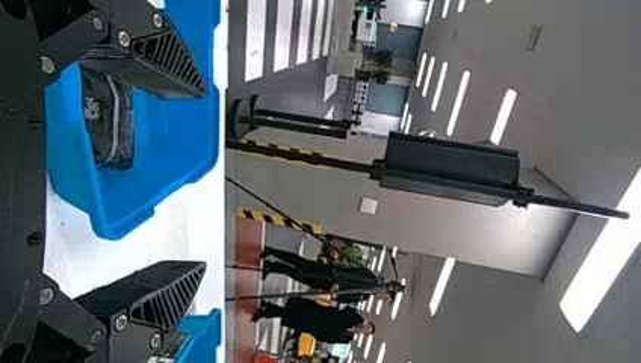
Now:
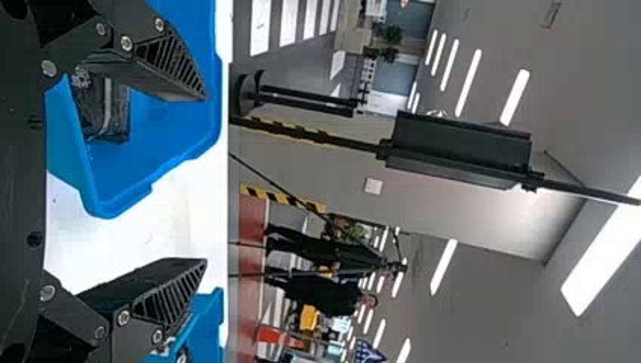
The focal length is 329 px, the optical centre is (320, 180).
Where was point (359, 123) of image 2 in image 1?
[352, 144]
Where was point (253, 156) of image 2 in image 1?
[249, 179]
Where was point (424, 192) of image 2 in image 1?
[418, 211]
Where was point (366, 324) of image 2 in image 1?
[366, 348]
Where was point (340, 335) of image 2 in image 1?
[340, 360]
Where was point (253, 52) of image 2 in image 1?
[247, 77]
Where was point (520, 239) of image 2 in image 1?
[516, 256]
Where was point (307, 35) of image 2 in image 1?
[300, 60]
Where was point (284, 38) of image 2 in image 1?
[278, 63]
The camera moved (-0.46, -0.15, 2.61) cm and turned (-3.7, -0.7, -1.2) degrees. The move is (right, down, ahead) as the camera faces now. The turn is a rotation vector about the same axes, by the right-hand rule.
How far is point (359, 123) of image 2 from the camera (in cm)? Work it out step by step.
Same point in image 1: (352, 144)
Lens distortion: small
Without the rotation = (352, 144) rotated by (3.7, 0.7, 1.2) degrees = (357, 123)
Disparity in x = 357 - 359 = -2 px, too small to triangulate
Estimated depth ≈ 294.3 cm
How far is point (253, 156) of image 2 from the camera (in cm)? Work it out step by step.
Same point in image 1: (249, 179)
Lens distortion: small
Without the rotation = (249, 179) rotated by (3.7, 0.7, 1.2) degrees = (253, 156)
Disparity in x = 253 - 253 = 0 px, too small to triangulate
Estimated depth ≈ 284.2 cm
